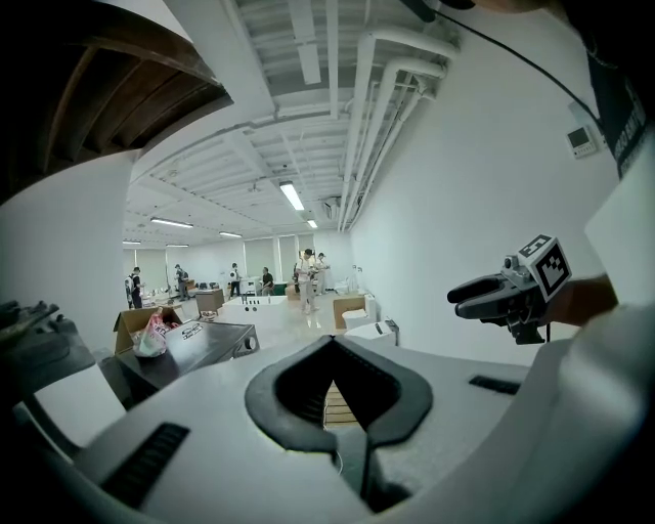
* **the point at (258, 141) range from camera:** 5 ft
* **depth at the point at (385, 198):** 7 ft
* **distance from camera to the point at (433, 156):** 3 ft
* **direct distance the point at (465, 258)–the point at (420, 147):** 3 ft
